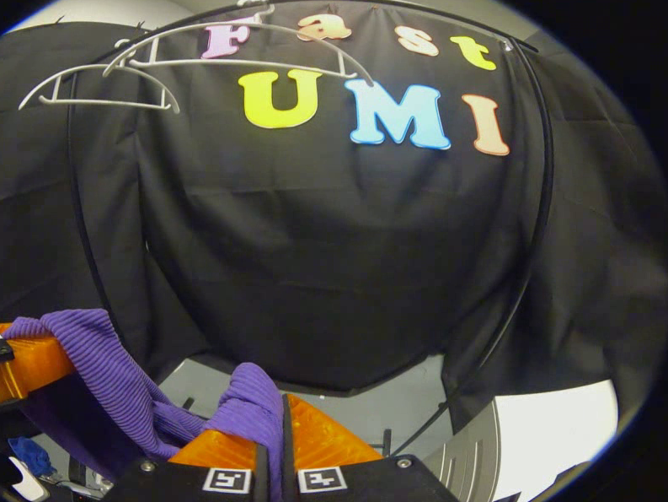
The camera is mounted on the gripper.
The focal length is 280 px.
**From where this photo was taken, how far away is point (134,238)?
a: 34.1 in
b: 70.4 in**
a

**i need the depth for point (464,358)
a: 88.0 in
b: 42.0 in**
b

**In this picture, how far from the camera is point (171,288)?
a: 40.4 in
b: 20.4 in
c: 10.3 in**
a

